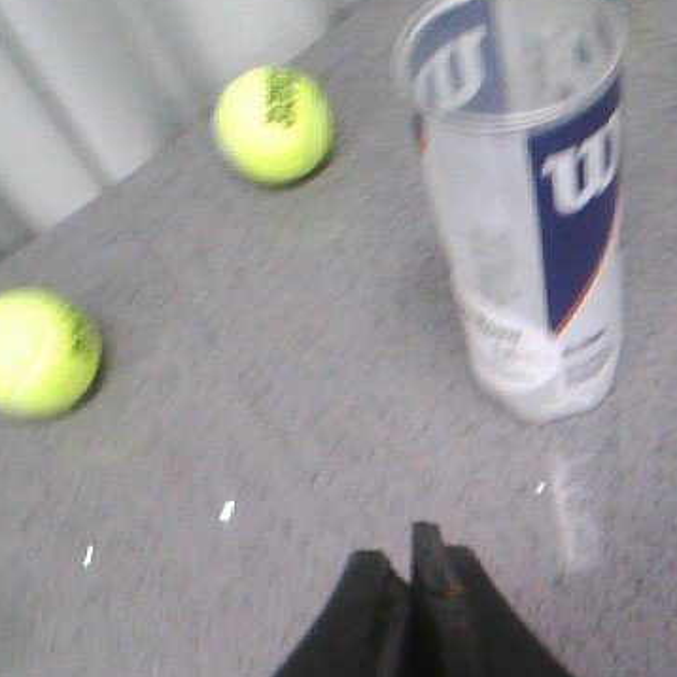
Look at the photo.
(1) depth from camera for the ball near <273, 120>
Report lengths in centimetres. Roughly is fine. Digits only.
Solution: 54
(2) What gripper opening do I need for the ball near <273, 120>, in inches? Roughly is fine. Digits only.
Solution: 3
